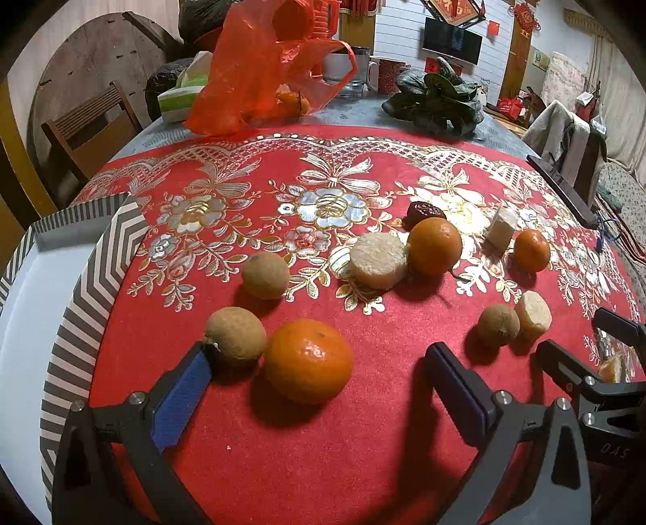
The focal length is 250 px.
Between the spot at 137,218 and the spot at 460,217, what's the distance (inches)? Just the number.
10.0
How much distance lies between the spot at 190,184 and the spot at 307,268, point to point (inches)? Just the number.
6.0
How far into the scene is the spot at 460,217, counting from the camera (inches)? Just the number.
6.9
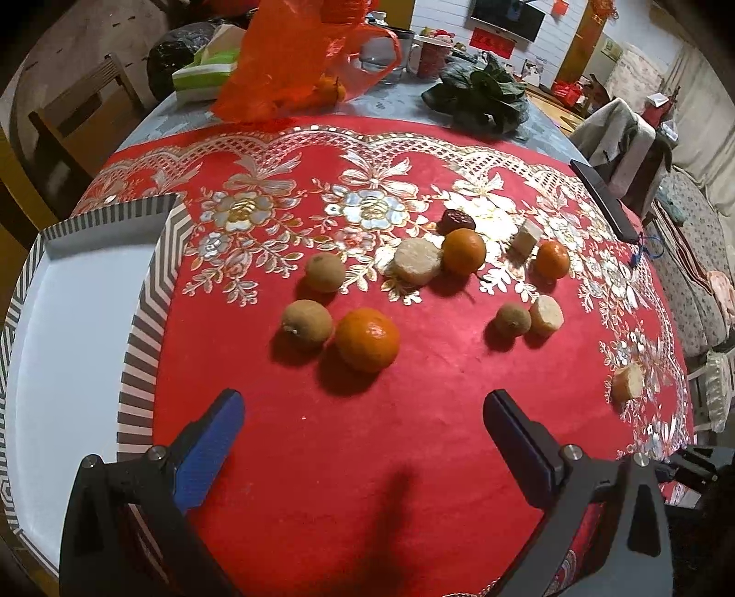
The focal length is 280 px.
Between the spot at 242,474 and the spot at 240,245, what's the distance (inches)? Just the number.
6.1
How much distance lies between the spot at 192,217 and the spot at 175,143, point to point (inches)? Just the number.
6.4
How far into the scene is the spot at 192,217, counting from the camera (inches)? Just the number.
7.8
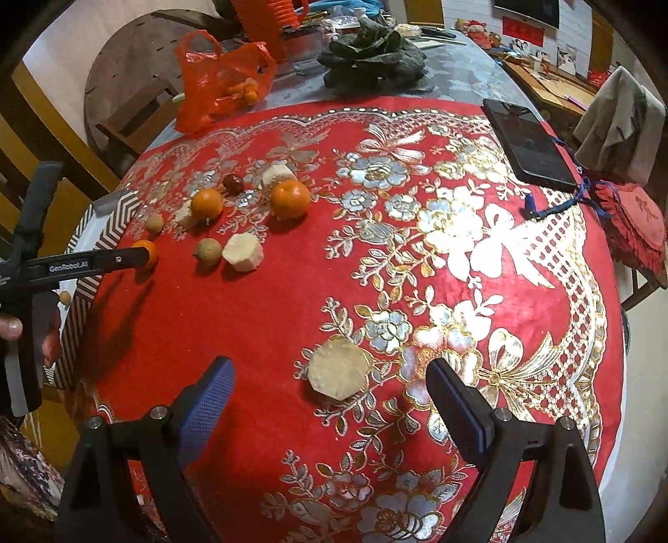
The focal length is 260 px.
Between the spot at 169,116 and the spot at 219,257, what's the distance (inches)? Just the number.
41.4
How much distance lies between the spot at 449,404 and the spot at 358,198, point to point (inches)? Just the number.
6.6
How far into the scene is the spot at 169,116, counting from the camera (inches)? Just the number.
29.0
